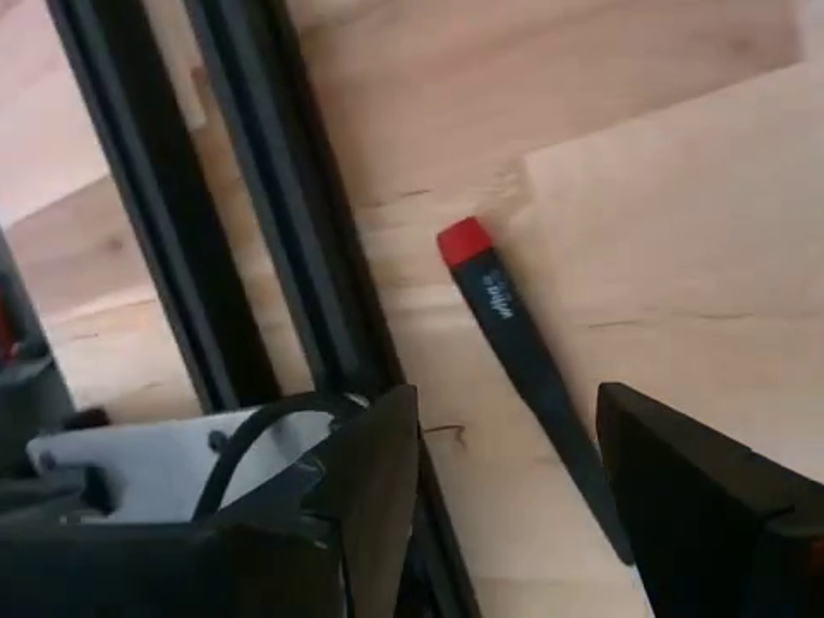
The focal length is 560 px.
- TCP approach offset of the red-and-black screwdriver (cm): 4
